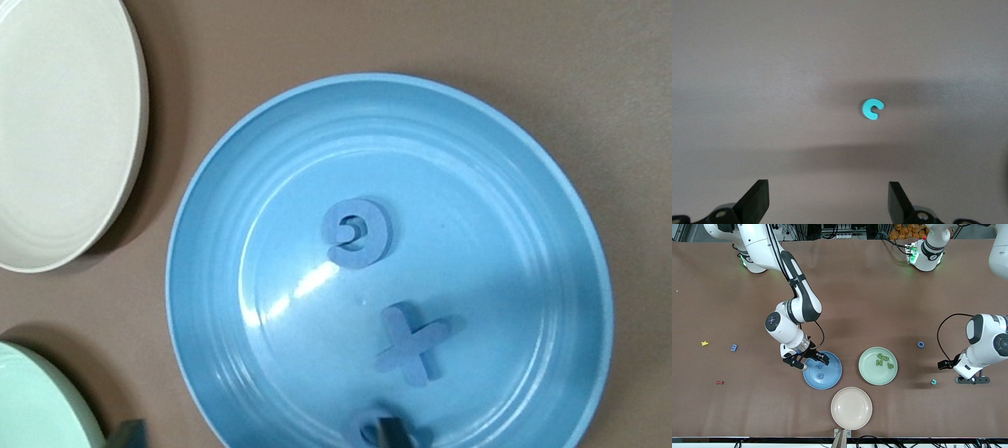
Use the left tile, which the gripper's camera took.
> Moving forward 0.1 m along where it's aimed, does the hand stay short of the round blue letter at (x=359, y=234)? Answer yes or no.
No.
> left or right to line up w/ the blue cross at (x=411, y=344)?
Right.
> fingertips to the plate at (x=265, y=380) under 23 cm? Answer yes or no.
Yes.
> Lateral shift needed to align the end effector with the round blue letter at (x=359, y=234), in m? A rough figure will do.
Right by 0.04 m.
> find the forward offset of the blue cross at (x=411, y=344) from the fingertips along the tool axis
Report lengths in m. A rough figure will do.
0.05 m.
